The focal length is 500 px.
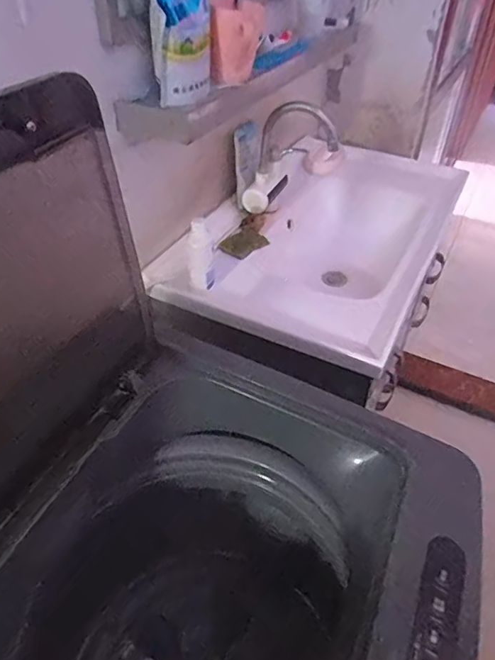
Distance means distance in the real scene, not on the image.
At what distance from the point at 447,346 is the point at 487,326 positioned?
0.250m

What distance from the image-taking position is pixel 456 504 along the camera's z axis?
56.0cm

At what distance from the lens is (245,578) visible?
919 millimetres

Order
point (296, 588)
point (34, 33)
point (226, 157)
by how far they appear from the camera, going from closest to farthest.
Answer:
point (34, 33) < point (296, 588) < point (226, 157)

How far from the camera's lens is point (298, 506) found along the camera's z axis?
658mm

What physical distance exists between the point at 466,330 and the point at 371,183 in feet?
3.196

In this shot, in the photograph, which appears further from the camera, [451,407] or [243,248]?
[451,407]

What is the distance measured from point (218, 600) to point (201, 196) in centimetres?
77.1

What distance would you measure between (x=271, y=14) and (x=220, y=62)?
0.344 meters

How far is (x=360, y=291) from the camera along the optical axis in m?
1.153

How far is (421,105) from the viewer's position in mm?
1246

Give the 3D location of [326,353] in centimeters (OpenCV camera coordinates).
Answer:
(12.6, 3.7, 79.0)

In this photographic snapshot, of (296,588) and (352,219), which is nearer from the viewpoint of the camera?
(296,588)

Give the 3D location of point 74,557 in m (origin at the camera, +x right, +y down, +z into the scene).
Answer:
(-0.298, 0.392, 0.867)

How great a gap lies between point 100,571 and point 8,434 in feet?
1.163

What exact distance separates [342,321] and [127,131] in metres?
0.468

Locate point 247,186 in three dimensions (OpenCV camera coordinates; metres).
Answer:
(0.000, -0.305, 1.044)

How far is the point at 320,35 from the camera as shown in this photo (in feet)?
3.418

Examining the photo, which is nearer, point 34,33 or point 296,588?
point 34,33

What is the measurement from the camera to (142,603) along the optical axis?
2.862 ft

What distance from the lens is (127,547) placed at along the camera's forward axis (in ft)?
2.976

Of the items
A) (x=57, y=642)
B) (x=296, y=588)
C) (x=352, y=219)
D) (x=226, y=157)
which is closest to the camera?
(x=57, y=642)

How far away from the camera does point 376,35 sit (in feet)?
3.770
